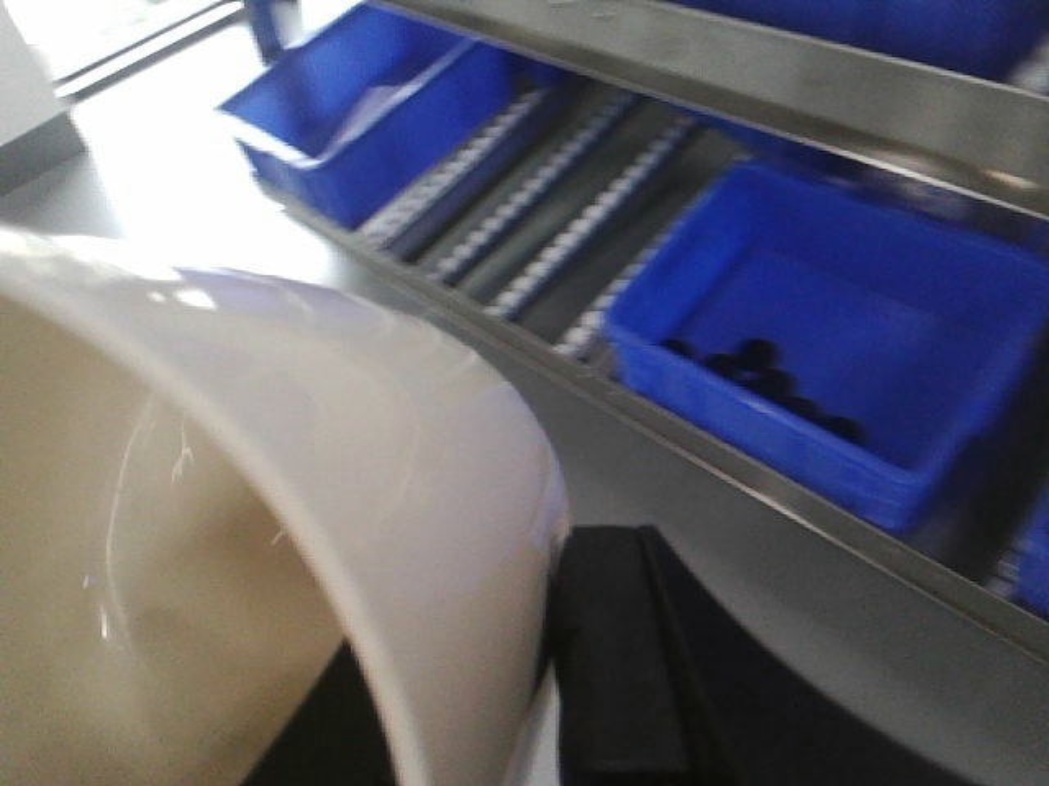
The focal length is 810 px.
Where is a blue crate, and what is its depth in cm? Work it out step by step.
Pixel: (905, 320)
Edges: (757, 456), (896, 209)
Apparent size = sqrt((896 - 757)^2 + (456 - 209)^2) = 283 px
True size: about 33.8 cm
Depth = focal length * true size / apparent size = 810 * 33.8 / 283 = 96.7 cm
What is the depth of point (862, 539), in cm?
93.9
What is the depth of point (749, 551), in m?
1.121
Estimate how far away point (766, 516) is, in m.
1.147
